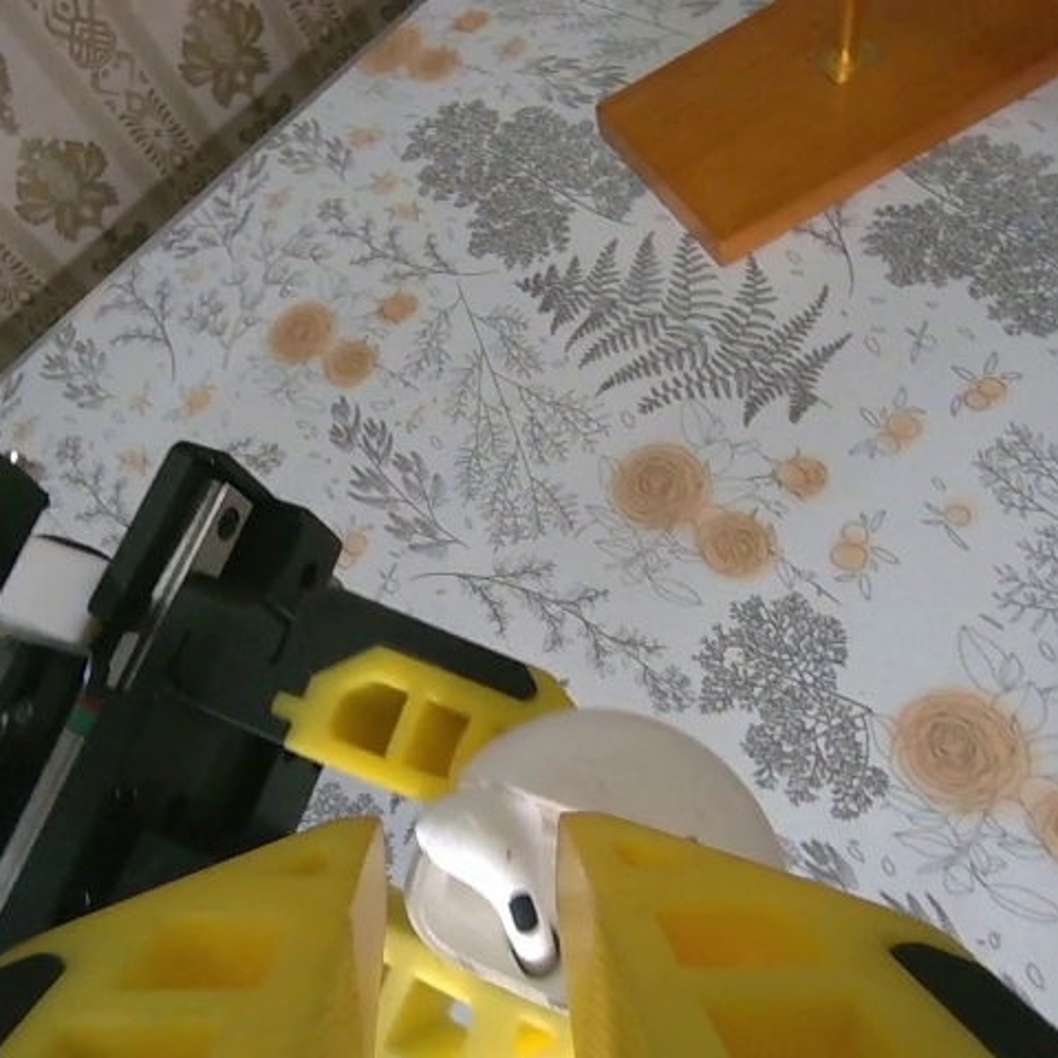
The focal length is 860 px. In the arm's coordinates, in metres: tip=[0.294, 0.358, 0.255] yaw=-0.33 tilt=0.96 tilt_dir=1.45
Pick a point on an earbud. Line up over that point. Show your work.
Earbud: pixel (488, 847)
Going straight down, the gripper lands at: (508, 872)
Gap right in the image ~ -0.002 m
Gap up in the image ~ 0.003 m
Image right, in the arm's axes = (cos(yaw), sin(yaw)) = (cos(-0.33), sin(-0.33)) = (0.946, -0.324)
Image up, in the arm's axes = (-sin(yaw), cos(yaw)) = (0.324, 0.946)
Move = gap right * image right + gap up * image up = -0.002 * (0.946, -0.324) + 0.003 * (0.324, 0.946) = (-0.001, 0.003) m
New position = tip + move = (0.294, 0.358) + (-0.001, 0.003) = (0.293, 0.361) m
Length of the move = sqrt((-0.001)**2 + 0.003**2) = 0.003 m
Lined up before the move (within 0.02 m)? 0.003 < 0.02, so yes
